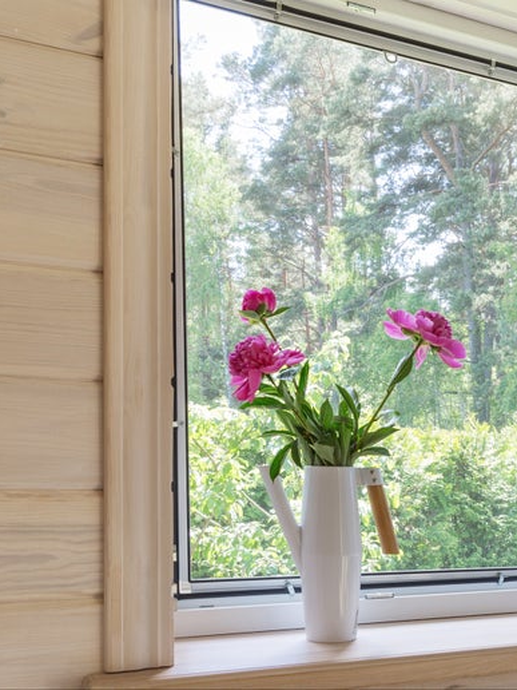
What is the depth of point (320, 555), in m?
1.31
